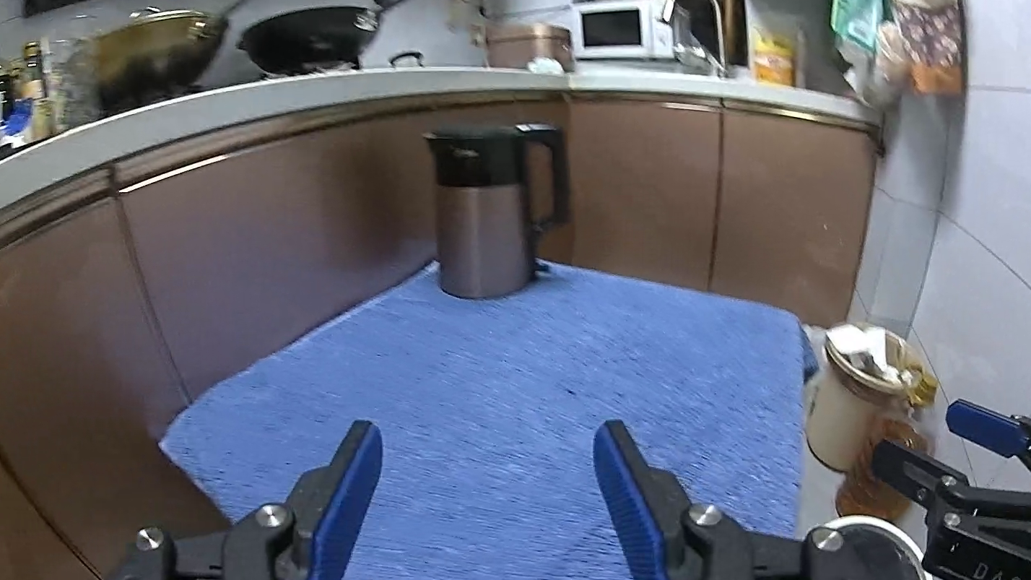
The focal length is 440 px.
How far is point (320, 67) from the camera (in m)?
0.777
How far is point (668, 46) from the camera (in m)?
1.318
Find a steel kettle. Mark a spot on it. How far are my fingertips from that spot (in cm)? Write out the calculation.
Where the fingertips would meet: pixel (488, 426), depth: about 13.1 cm
Steel kettle: pixel (488, 230), depth: about 60.6 cm
Forward = object depth - fingertip depth = 60.6 - 13.1 = 47.5 cm
Right of the fingertips: about 0.0 cm
Down from the fingertips: about -14.5 cm
Total distance = sqrt(forward^2 + right^2 + down^2) = sqrt(47.5^2 + 0.0^2 + (-14.5)^2) = 49.7 cm
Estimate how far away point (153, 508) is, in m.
0.394
